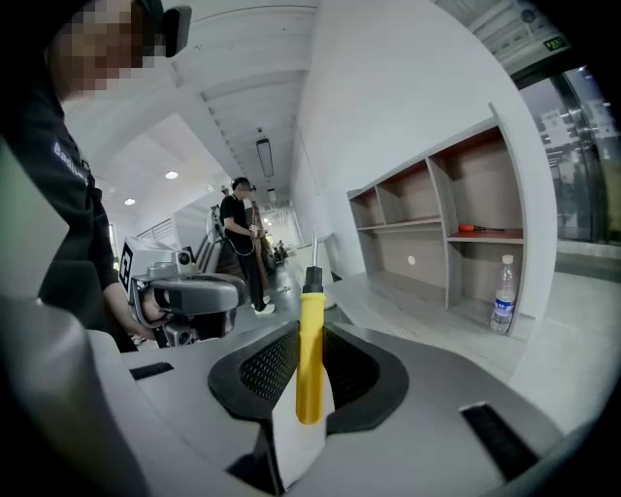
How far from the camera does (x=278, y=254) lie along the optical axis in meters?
4.355

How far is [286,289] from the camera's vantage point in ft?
7.375

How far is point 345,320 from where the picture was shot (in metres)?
0.951

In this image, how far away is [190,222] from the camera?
254.5 cm

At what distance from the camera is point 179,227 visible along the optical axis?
2139 mm

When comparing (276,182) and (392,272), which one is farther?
(276,182)

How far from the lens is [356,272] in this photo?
1.443m

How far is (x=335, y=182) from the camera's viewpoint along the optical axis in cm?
128.0

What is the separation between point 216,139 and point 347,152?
1.745 metres

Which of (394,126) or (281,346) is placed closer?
(281,346)

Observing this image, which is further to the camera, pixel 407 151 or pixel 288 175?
pixel 288 175

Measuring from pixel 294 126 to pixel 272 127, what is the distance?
1.100ft

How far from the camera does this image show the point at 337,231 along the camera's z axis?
5.296ft

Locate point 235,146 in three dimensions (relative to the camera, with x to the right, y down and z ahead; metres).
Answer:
(-1.170, -1.602, 1.823)

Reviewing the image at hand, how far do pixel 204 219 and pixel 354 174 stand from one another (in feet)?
11.954

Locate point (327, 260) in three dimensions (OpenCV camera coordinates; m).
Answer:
(0.165, 0.109, 1.478)

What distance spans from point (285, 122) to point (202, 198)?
2976 mm
